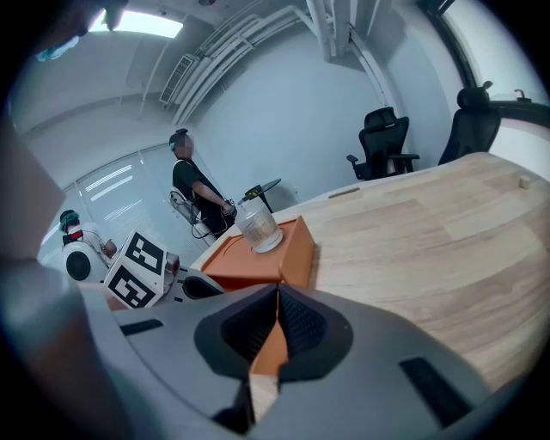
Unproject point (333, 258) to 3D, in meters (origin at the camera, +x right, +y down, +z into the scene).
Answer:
(0.107, 0.074, 0.230)

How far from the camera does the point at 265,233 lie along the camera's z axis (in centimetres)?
22.8

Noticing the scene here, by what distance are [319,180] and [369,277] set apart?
2062 mm

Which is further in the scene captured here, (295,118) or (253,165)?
(253,165)

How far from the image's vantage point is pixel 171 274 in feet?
0.501

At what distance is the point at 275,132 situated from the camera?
182.6cm

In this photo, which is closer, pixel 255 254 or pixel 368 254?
pixel 368 254

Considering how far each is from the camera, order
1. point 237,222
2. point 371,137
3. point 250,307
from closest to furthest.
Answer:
point 250,307 < point 237,222 < point 371,137

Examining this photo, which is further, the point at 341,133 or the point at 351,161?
the point at 341,133

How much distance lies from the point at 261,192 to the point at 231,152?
3.946 feet

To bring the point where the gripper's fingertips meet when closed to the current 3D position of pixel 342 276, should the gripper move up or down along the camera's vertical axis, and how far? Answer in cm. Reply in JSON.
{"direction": "down", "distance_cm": 3.9}

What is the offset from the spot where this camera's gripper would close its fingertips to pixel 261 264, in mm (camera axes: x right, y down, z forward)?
(-19, 22, 103)

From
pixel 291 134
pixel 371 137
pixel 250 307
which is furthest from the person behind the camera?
pixel 291 134

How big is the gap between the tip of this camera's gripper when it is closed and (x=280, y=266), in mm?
60

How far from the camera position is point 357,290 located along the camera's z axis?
155mm

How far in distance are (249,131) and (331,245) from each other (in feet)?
7.730

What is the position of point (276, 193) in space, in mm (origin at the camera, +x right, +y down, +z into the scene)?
(-21, -490, 2421)

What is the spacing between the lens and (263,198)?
2.056m

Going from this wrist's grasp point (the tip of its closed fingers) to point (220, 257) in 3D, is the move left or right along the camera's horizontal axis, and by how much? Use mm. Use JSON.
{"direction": "left", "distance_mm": 139}

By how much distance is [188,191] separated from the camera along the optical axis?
3.343ft

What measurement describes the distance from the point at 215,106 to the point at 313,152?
2.028 m

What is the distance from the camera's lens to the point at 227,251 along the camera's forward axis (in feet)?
1.063

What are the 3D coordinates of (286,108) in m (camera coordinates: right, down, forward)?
(0.135, -1.635, 1.566)

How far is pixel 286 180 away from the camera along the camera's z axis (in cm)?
221.1

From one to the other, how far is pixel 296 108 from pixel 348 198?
190.2cm

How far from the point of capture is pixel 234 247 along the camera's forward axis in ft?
1.057

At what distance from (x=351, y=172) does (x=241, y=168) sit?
1923 millimetres
